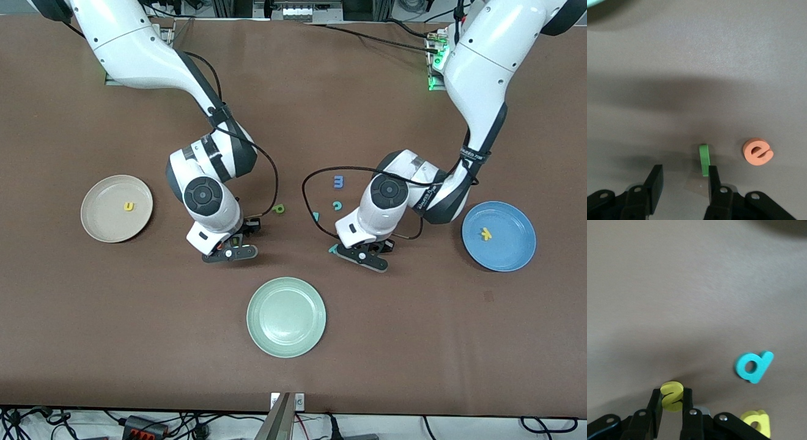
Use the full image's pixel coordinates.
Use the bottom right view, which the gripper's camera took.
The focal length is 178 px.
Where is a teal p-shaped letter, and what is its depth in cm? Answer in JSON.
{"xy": [752, 366], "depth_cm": 16.0}
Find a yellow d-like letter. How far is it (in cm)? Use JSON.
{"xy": [757, 419], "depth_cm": 15.8}
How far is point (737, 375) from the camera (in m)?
0.162
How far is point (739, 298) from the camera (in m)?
0.157
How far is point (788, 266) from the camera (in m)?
0.154
